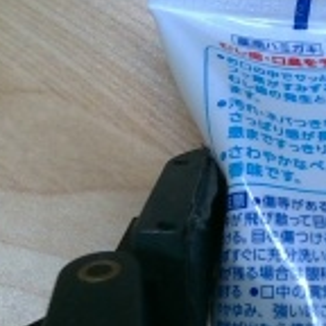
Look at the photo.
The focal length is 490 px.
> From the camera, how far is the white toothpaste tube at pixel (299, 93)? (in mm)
82
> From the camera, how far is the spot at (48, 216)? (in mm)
118
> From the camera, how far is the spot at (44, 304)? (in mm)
114
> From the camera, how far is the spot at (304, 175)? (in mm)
75
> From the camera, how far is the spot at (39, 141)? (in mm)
122
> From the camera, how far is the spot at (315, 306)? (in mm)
67
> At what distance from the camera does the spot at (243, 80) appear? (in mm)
85
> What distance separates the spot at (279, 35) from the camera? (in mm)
87
